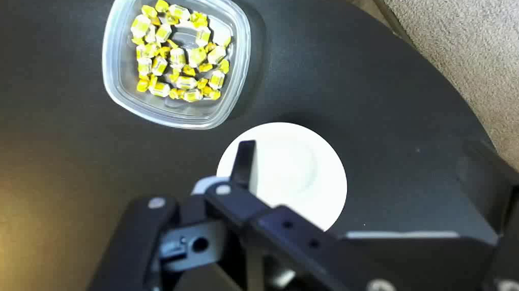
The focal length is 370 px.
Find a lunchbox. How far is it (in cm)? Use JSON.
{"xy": [242, 55], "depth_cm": 44.4}
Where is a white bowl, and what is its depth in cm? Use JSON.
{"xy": [299, 161], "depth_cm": 50.8}
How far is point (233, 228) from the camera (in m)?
0.102
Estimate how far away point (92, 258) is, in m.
0.584
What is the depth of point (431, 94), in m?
0.497
